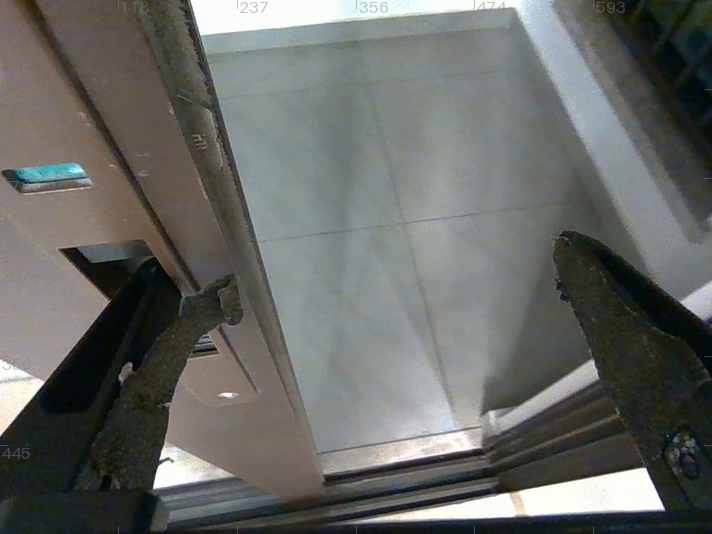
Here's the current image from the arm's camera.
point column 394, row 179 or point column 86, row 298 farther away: point column 394, row 179
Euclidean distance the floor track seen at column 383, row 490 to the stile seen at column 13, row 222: 41.2 inches
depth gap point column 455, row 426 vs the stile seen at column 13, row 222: 38.9 inches
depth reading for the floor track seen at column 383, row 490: 41.8 inches
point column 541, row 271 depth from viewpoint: 52.4 inches
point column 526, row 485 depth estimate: 36.7 inches
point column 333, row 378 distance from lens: 47.3 inches
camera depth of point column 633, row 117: 44.8 inches
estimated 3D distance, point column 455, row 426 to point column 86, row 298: 42.4 inches
